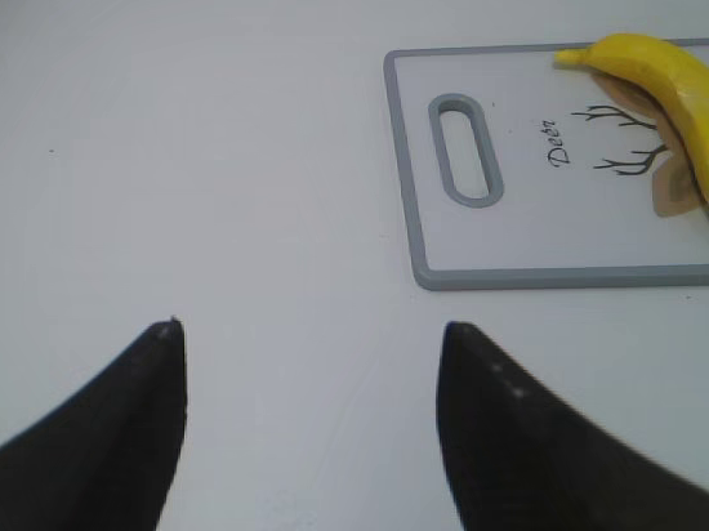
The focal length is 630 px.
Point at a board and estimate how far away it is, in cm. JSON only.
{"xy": [558, 214], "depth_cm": 41.6}
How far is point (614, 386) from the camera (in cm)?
34.5
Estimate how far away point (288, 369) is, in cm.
35.6
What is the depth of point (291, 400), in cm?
34.4
